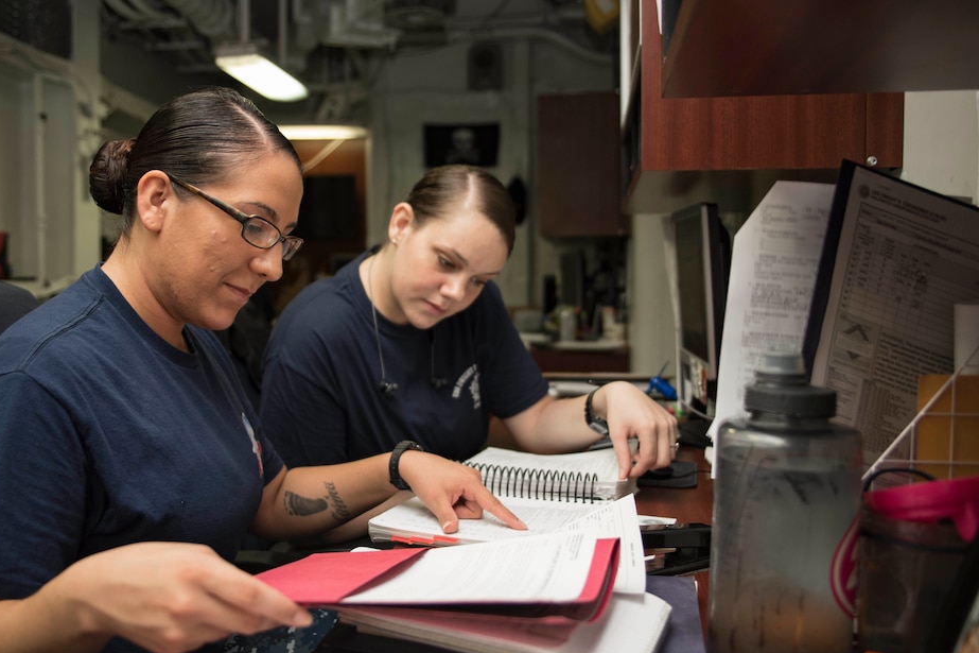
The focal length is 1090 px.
What's the range from the camera to the dark water bottle?
0.669 metres
